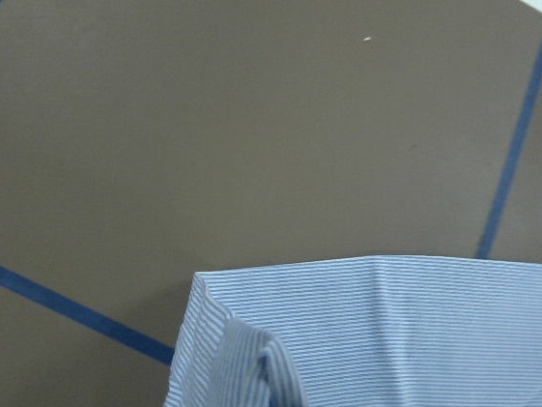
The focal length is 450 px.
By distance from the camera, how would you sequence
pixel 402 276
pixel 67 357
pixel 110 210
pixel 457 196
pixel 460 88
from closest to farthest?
pixel 67 357, pixel 110 210, pixel 402 276, pixel 457 196, pixel 460 88

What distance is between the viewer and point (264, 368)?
16.6 cm

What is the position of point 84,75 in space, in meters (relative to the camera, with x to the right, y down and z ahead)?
(-0.120, -0.082, 0.290)

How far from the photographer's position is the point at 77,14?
0.30 m

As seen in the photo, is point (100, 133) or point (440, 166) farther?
point (440, 166)

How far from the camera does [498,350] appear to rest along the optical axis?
30.0cm

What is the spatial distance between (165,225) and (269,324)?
0.09 metres

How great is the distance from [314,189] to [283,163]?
0.090ft

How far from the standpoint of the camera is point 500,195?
1.102 ft

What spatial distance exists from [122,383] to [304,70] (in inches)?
9.32

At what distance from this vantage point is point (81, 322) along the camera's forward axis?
0.25 metres

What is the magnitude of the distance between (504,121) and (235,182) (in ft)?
0.73

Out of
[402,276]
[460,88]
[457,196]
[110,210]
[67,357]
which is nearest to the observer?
[67,357]

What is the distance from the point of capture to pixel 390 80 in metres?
0.34

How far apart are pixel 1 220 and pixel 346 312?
8.37 inches

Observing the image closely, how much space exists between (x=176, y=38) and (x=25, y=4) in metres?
0.10

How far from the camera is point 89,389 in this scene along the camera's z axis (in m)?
0.24

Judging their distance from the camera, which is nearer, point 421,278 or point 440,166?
point 421,278

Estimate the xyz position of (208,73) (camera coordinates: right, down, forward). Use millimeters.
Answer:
(-43, -89, 309)

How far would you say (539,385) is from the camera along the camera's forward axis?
30.1 centimetres

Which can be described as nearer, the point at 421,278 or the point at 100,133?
the point at 100,133

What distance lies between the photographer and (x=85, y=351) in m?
0.24

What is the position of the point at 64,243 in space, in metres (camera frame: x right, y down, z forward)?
(-0.120, 0.023, 0.260)
